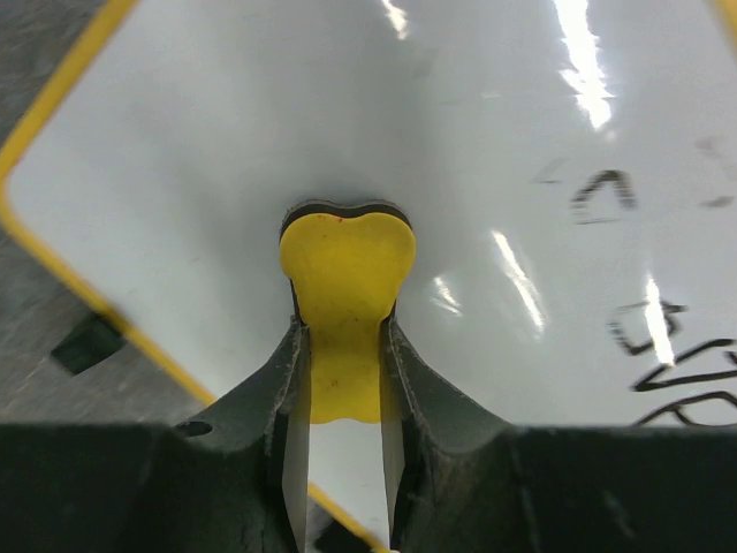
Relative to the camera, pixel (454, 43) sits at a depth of thirteen centimetres.
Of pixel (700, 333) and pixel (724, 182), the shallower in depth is pixel (724, 182).
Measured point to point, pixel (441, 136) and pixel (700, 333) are ten centimetres apart.
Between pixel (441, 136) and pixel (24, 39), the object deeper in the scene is pixel (24, 39).
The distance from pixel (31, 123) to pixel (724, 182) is twenty centimetres.
